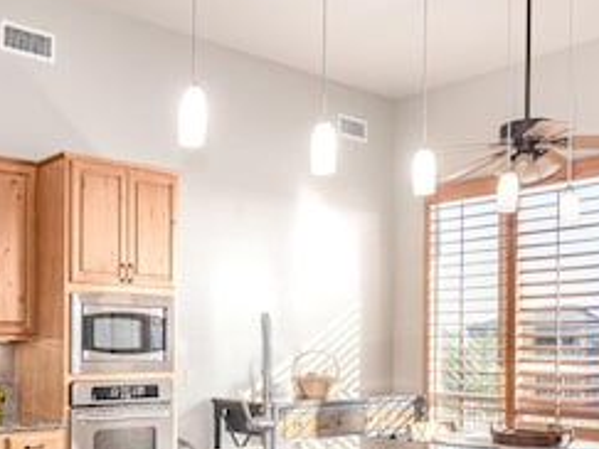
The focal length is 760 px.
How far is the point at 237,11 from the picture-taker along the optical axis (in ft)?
18.8

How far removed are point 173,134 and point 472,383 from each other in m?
3.36

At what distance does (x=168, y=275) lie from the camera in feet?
16.3

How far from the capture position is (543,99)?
6950 millimetres

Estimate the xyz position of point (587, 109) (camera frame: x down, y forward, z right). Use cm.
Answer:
(-81, 669, 208)

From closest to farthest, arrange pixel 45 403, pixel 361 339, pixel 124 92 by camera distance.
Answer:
1. pixel 45 403
2. pixel 124 92
3. pixel 361 339

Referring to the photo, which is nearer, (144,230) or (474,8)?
(144,230)

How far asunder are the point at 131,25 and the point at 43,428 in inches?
121

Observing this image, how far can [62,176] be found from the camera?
446 centimetres

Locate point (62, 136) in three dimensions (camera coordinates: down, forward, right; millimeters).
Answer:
(-611, 5108, -1618)

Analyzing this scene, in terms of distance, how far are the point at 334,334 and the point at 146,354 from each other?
102 inches

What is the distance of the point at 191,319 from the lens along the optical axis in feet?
18.9

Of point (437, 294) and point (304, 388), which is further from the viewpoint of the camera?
point (437, 294)

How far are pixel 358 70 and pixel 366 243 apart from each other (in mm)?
1527

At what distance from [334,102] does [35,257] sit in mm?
3555

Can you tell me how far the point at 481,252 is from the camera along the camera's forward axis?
280 inches

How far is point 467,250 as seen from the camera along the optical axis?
722cm

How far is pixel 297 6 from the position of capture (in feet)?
18.9

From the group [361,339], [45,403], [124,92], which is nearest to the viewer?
[45,403]

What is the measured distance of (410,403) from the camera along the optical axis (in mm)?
6770

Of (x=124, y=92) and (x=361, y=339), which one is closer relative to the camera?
(x=124, y=92)

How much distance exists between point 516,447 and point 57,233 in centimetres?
280

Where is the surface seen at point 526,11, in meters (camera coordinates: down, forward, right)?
(-1.35, 5.78, 1.39)
